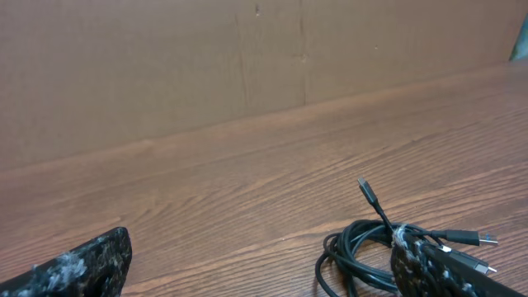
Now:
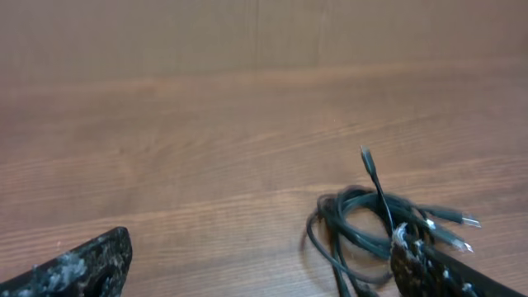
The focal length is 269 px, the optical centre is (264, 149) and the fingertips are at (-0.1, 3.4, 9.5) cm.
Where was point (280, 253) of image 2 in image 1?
out of view
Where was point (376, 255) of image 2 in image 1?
[395, 294]
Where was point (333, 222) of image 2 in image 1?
[343, 262]
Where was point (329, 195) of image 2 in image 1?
[336, 235]
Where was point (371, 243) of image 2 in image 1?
[387, 282]
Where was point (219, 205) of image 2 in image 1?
[224, 261]
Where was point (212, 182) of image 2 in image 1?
[215, 238]
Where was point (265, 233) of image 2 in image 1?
[274, 286]
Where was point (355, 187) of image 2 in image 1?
[362, 222]
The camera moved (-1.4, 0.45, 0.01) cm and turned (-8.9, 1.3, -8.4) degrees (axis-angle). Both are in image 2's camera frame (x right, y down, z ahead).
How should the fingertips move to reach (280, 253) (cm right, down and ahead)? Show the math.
Same point in image 1: out of view, so can't triangulate
Estimated depth ≈ 26.3 cm
Right of the camera = (x - centre x) * depth / focal length = (280 - 264) * 26.3 / 269 = 1.6 cm
Down from the camera = (y - centre y) * depth / focal length = (253 - 149) * 26.3 / 269 = 10.2 cm
From the fingertips = (right, down, depth) - fingertips = (1.6, 10.2, 26.3) - (-0.1, 3.4, 9.5) = (1.7, 6.8, 16.8) cm
Between the fingers? no
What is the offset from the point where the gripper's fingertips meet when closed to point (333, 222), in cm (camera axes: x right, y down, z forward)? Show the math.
Same point in image 1: (343, 262)
Lens distortion: small
Without the rotation = (343, 262) rotated by (8.9, -1.3, 8.4) degrees = (319, 224)
Parallax in x = 319 - 333 = -14 px
Pixels from centre = 319 - 264 = 55 px
Depth = (focal length * move right - pixels from centre * move ahead) / parallax = (269 * (-1.4) - 55 * 0.01) / (-14) = (-376.6 - 0.55) / (-14) = -377.15 / (-14) = 26.9 cm
Right of the camera = (x - centre x) * depth / focal length = (333 - 264) * 26.9 / 269 = 6.9 cm
Down from the camera = (y - centre y) * depth / focal length = (222 - 149) * 26.9 / 269 = 7.3 cm
From the fingertips = (right, down, depth) - fingertips = (6.9, 7.3, 26.9) - (-0.1, 3.4, 9.5) = (7.0, 3.9, 17.4) cm
Between the fingers? no
